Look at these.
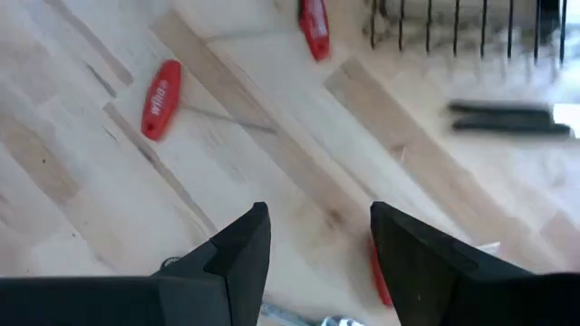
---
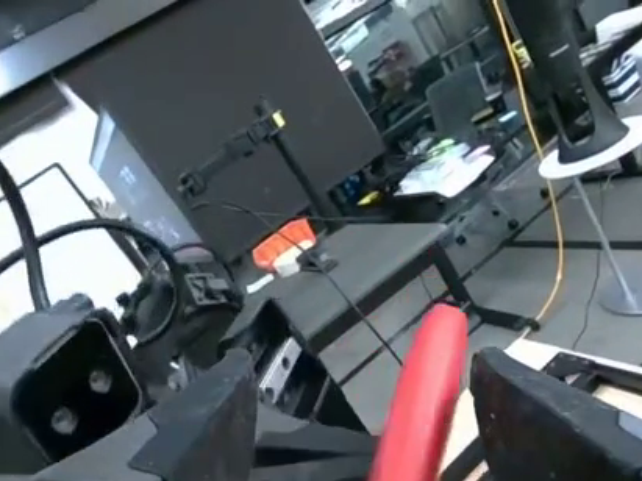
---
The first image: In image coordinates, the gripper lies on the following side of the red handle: right.
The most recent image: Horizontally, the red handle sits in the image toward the right.
